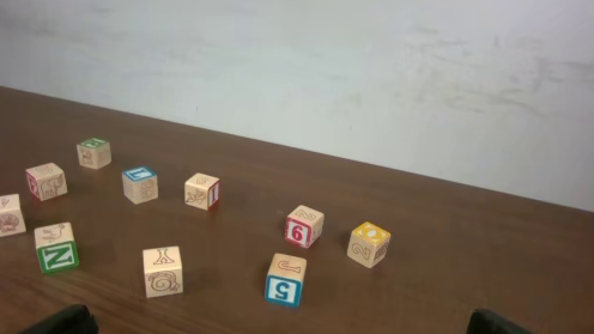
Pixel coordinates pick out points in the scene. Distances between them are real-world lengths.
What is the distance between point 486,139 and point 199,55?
459 millimetres

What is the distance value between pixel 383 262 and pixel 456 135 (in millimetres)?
271

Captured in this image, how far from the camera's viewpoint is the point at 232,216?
0.450 m

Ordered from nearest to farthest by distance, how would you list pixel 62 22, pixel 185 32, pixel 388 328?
1. pixel 388 328
2. pixel 185 32
3. pixel 62 22

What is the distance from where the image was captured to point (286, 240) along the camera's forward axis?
0.420 metres

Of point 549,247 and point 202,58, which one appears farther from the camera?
point 202,58

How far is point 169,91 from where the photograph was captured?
67.5cm

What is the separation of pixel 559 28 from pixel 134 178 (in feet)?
1.792

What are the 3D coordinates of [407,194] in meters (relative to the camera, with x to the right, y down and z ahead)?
(0.155, 0.039, 0.554)

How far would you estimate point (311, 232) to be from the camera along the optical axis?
1.326 ft

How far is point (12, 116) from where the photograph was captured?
0.629 metres

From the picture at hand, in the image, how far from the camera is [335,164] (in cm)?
61.7

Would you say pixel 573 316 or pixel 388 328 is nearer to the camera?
pixel 388 328

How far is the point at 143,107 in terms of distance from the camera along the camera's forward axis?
701mm

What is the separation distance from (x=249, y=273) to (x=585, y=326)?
1.026 feet

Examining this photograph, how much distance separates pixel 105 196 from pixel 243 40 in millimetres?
314

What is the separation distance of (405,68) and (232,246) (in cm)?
35.3

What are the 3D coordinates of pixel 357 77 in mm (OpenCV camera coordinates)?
(88, -132, 585)

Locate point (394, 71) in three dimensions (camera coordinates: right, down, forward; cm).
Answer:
(13.9, -13.6, 56.9)

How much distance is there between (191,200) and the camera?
45.1cm

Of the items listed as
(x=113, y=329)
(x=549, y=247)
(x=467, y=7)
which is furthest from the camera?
(x=467, y=7)

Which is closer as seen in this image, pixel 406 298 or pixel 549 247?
pixel 406 298

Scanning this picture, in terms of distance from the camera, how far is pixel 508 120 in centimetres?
55.8
